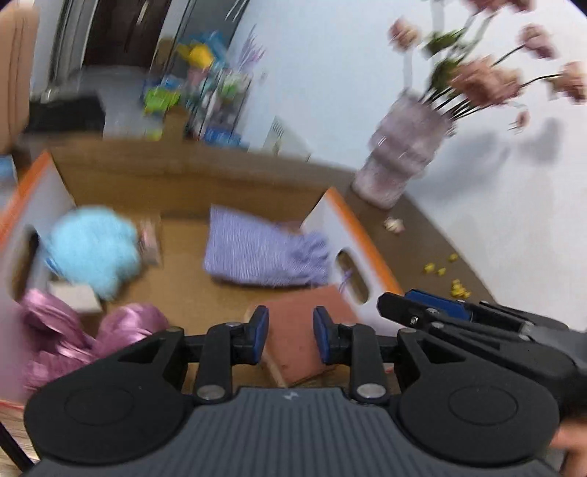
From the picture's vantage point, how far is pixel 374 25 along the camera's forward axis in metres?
0.768

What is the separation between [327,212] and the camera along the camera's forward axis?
1.072ft

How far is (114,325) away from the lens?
5.22 inches

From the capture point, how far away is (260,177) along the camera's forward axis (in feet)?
0.968

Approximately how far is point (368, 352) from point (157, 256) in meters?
0.219

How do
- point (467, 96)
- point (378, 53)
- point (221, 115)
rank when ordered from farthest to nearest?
point (221, 115)
point (378, 53)
point (467, 96)

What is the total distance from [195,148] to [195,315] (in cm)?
31.0

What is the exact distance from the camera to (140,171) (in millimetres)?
234

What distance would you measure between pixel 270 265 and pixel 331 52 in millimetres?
1152

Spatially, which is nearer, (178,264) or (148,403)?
(148,403)

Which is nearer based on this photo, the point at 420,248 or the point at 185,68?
the point at 420,248

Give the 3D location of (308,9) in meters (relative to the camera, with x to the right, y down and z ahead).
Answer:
(0.088, -1.309, 1.104)

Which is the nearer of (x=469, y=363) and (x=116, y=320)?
(x=469, y=363)

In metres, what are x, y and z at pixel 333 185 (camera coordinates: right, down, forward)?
(0.081, -0.118, 0.531)

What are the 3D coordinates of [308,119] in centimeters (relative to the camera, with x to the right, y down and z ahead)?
(7.2, -55.9, 113.7)

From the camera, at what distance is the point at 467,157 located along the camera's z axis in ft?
1.833

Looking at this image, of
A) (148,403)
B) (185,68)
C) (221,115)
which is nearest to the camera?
(148,403)

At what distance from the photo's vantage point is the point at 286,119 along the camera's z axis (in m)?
1.283

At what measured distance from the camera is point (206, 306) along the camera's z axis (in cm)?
22.8

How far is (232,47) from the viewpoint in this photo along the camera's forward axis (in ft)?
6.737

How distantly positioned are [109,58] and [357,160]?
14.051ft

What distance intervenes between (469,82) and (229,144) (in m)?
1.554

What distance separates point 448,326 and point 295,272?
15.7 centimetres
